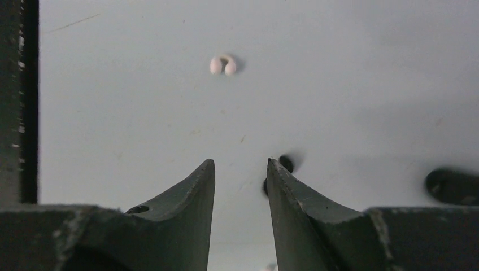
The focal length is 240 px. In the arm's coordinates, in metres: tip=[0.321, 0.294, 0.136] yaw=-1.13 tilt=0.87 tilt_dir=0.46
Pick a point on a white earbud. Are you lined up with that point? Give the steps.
White earbud: pixel (223, 64)
Spot straight below the gripper: (243, 149)
Gap right in the image ≈ -0.021 m
Gap up in the image ≈ 0.095 m
Image right, in the arm's axes = (cos(yaw), sin(yaw)) = (cos(-1.13), sin(-1.13)) = (0.427, -0.904)
Image up, in the arm's axes = (-sin(yaw), cos(yaw)) = (0.904, 0.427)
Move = gap right × image right + gap up × image up = -0.021 × (0.427, -0.904) + 0.095 × (0.904, 0.427) = (0.077, 0.060) m
Goal = tip + move = (0.321, 0.294) + (0.077, 0.060) = (0.398, 0.354) m
Distance to move = √(0.077² + 0.060²) = 0.098 m
Lined up (within 0.02 m)? 0.098 ≥ 0.02, so no
